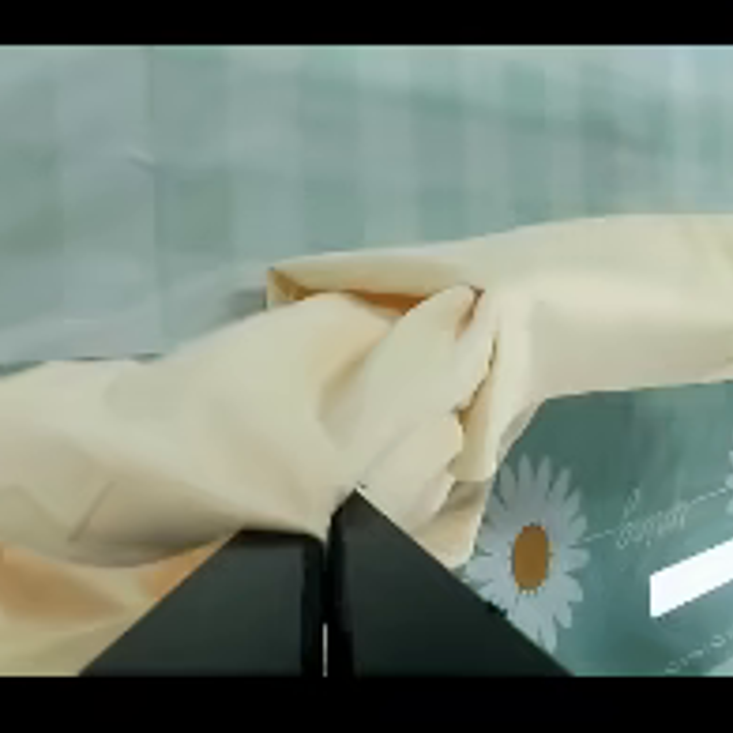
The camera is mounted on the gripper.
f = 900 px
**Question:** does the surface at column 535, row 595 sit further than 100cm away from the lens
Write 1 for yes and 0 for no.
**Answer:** 0

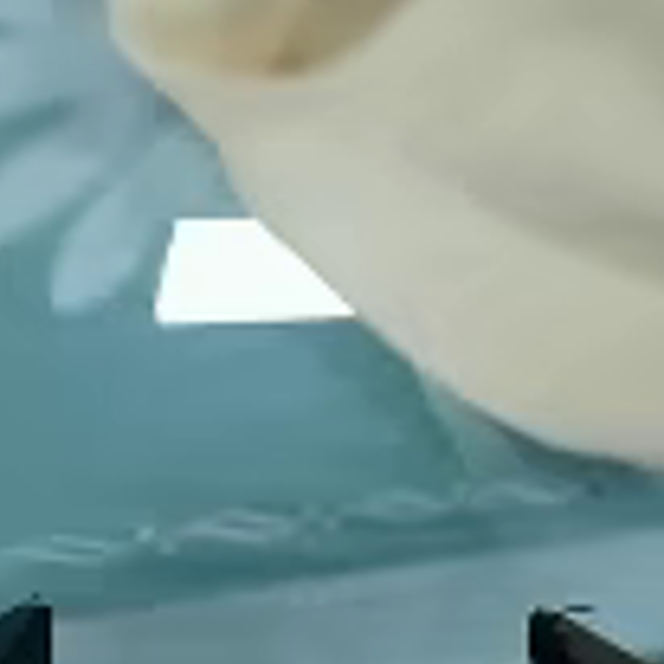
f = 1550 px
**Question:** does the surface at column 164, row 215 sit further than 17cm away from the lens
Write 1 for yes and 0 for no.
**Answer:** 1

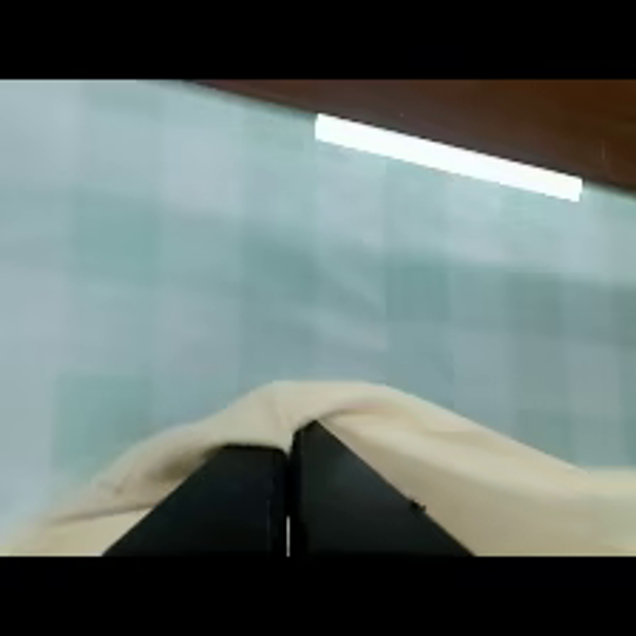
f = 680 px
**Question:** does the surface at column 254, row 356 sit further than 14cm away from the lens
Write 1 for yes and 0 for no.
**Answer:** 1

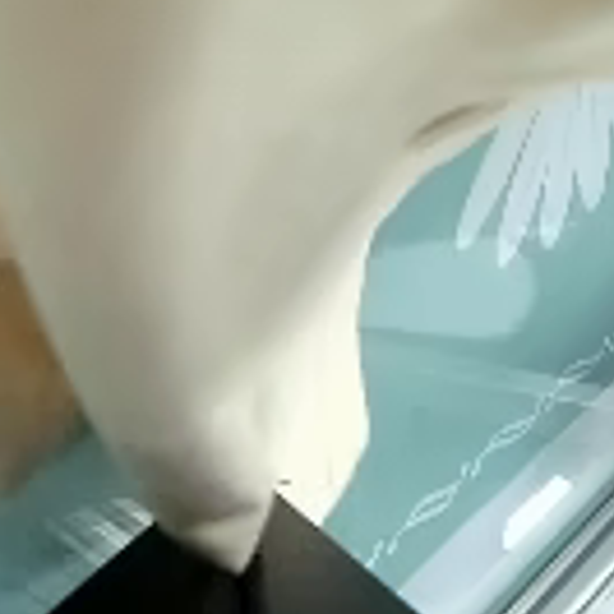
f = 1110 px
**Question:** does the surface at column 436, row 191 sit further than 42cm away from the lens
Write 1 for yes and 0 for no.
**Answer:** 0

